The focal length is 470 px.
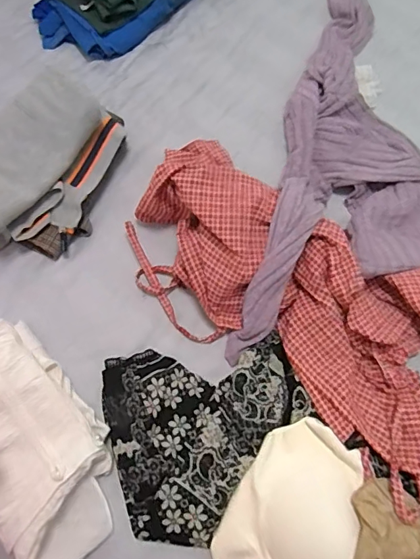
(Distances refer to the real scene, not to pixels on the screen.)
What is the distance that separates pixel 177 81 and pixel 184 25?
0.155 metres

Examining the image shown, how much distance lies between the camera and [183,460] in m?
0.619

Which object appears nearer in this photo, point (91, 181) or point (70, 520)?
point (70, 520)

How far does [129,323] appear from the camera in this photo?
0.703 meters

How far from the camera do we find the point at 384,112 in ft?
2.693

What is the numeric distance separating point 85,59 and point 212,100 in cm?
26.8

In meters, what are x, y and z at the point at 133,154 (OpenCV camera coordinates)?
(-0.135, -0.219, 0.786)

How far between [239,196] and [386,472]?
0.382m

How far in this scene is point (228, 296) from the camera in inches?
26.00

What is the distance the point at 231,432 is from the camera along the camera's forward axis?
0.620 meters

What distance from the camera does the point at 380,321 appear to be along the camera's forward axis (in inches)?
26.38

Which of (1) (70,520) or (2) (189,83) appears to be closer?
(1) (70,520)

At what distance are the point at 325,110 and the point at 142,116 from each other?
1.043 feet

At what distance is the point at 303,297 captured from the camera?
67.3cm

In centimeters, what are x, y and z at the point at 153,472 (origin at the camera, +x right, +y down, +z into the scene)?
(-7.1, 23.2, 60.6)

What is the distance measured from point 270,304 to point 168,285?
16.0 centimetres

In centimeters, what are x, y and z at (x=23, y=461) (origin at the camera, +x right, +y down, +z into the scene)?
(-22.6, 21.6, 58.1)

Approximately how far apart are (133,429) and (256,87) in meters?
0.598

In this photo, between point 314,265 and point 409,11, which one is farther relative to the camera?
point 409,11

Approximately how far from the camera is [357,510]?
58.4cm

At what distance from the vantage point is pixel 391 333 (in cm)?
66.8

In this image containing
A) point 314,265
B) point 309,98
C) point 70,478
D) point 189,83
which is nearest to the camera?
point 70,478

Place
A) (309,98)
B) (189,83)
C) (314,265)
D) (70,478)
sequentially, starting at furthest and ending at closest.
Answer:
(189,83) → (309,98) → (314,265) → (70,478)
